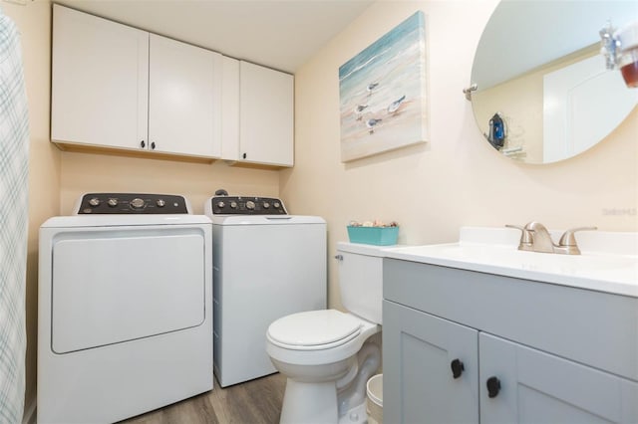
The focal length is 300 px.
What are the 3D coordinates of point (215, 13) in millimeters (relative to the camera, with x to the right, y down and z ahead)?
(-641, -1235, 1858)

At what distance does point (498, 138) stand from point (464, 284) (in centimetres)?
70

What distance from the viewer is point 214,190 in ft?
8.46

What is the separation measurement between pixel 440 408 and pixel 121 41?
8.44 ft

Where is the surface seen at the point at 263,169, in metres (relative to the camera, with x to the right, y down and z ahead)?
(-0.52, -0.40, 2.82)

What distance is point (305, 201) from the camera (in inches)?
97.6

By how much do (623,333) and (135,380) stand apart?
193 centimetres

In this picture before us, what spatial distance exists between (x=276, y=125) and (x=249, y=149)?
0.33 meters

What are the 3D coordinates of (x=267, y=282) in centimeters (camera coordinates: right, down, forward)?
(-33, 45, 191)

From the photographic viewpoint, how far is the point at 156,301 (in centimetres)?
161

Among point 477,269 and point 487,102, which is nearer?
point 477,269

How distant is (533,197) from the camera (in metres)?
1.11

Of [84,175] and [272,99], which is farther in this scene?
[272,99]

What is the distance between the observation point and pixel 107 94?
1.89 metres

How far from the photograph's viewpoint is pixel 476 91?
1269mm

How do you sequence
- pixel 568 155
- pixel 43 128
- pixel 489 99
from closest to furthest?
pixel 568 155
pixel 489 99
pixel 43 128

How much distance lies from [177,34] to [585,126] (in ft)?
7.72

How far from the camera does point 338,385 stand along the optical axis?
150 centimetres

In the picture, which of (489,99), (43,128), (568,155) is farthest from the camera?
(43,128)

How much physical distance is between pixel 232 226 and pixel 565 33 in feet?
5.68

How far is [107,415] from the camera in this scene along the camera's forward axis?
148 centimetres

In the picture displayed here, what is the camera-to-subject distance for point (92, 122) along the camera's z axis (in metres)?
1.85

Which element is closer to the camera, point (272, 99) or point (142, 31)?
point (142, 31)
